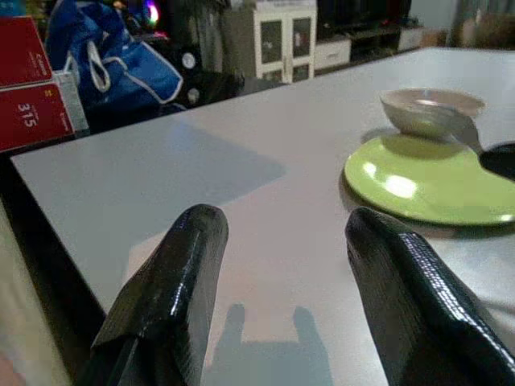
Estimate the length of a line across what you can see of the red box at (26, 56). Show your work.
Real size ≈ 10.6 cm
Opposite edges: (26, 17), (26, 83)
Size in the image = 83 - 17 = 66 px
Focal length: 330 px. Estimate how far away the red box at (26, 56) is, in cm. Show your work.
Depth = focal length · real size / size in the image = 330 · 10.6 / 66 = 53.0 cm
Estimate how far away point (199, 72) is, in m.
1.074
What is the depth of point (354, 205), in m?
0.374
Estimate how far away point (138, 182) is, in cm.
44.8
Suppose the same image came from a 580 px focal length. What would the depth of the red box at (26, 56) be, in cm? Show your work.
Depth = focal length · real size / size in the image = 580 · 10.6 / 66 = 93.2 cm
